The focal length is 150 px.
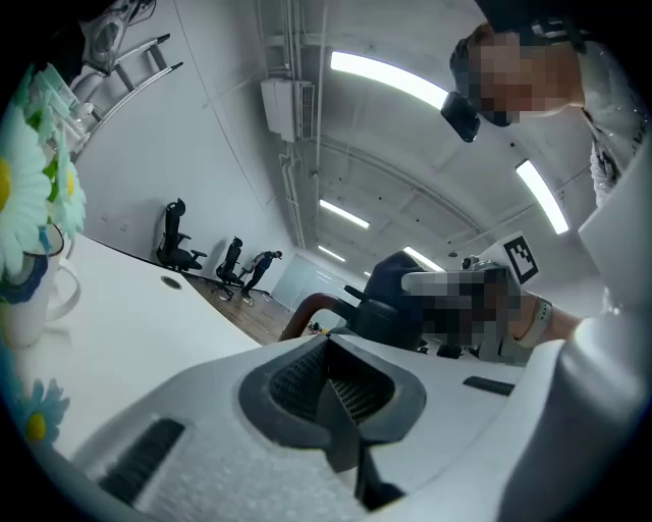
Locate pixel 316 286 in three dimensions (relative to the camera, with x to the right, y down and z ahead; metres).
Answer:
(-0.407, 1.052, 5.837)

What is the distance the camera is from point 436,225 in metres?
3.02

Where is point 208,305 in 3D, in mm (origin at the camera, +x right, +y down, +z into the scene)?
(-353, 136, 382)

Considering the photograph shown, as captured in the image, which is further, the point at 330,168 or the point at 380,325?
the point at 330,168

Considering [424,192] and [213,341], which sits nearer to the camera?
[213,341]

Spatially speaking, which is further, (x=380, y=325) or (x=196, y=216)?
(x=196, y=216)

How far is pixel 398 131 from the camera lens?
1.77 meters

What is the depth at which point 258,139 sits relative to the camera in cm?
223.4

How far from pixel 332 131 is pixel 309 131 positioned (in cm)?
50.5

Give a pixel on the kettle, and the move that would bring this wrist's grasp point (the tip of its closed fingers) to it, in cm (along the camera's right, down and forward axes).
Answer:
(385, 306), offset (6.1, 0.2, 6.1)

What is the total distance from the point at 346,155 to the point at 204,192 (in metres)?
2.49

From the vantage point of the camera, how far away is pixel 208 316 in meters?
0.33

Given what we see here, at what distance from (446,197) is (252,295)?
5.47 meters

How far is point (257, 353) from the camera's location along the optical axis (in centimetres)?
7.3

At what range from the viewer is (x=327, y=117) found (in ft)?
6.86

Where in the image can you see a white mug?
(29, 297)

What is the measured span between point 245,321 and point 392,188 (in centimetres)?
387.2

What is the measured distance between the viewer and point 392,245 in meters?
4.61

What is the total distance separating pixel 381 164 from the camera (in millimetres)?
2369
